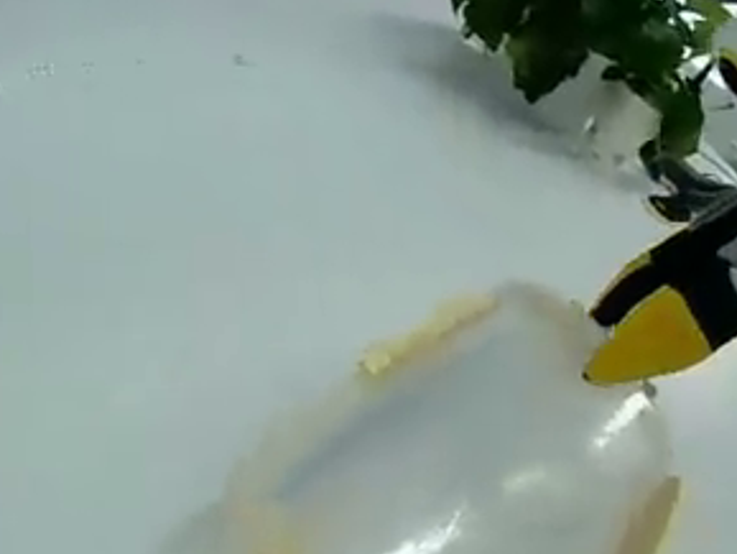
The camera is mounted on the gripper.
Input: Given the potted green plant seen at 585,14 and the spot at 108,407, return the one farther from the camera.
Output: The potted green plant seen at 585,14.
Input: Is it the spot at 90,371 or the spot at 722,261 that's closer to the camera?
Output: The spot at 722,261.
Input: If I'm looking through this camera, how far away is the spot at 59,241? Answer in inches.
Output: 9.3 inches.
